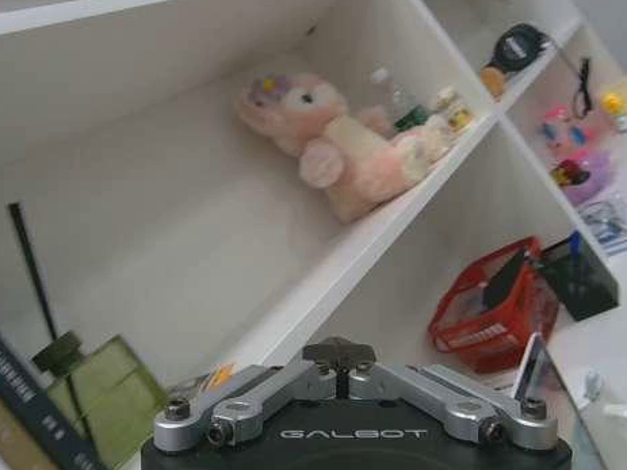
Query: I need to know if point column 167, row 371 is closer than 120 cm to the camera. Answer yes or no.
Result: yes
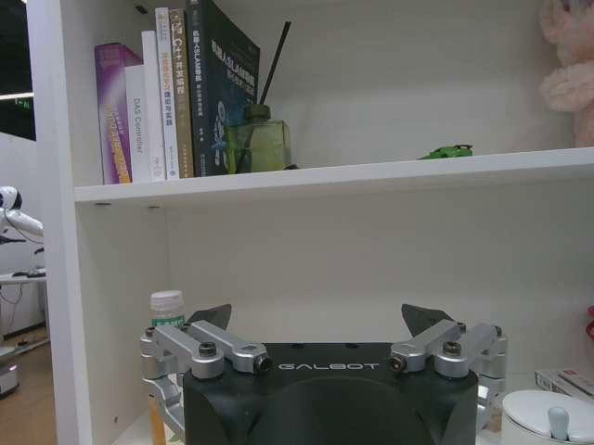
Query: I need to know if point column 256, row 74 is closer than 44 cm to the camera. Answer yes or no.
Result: no
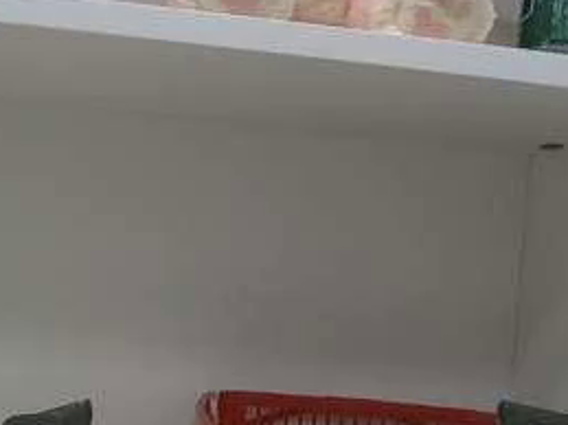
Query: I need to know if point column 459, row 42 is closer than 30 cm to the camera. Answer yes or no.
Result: no
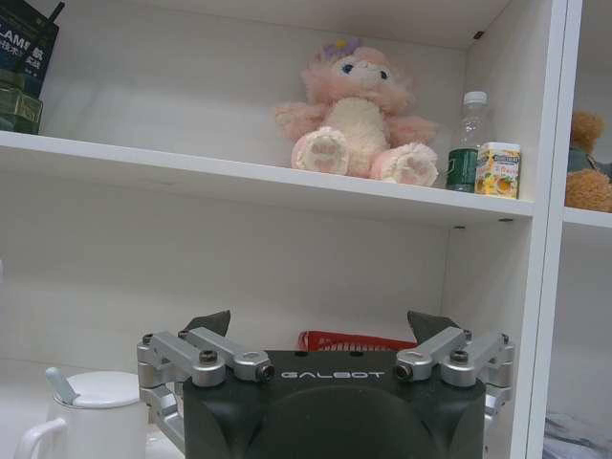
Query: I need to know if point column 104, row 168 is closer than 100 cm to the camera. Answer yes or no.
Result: yes
